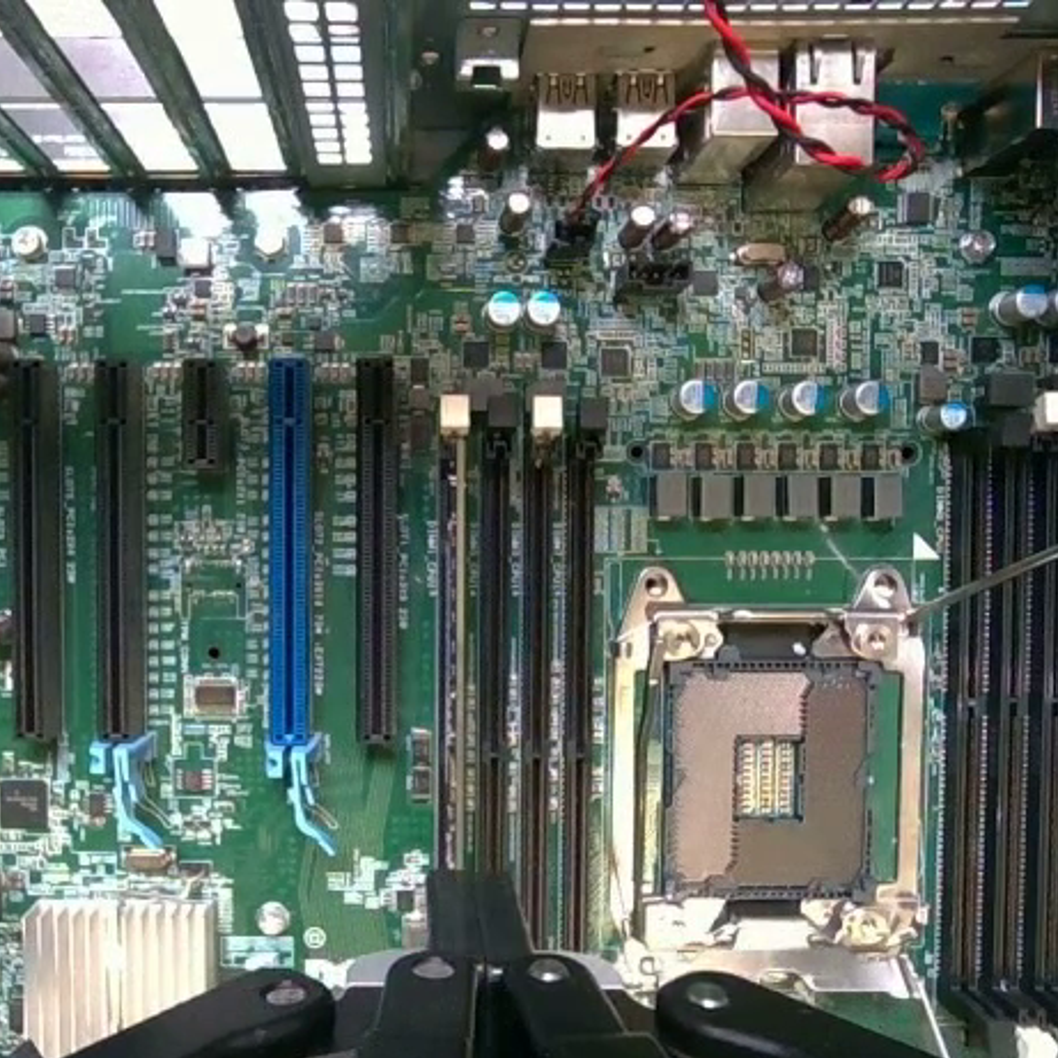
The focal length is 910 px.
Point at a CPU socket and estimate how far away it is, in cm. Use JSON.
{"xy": [767, 781], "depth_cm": 22.1}
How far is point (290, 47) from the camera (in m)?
0.155
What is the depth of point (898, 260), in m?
0.219
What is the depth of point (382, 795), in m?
0.223
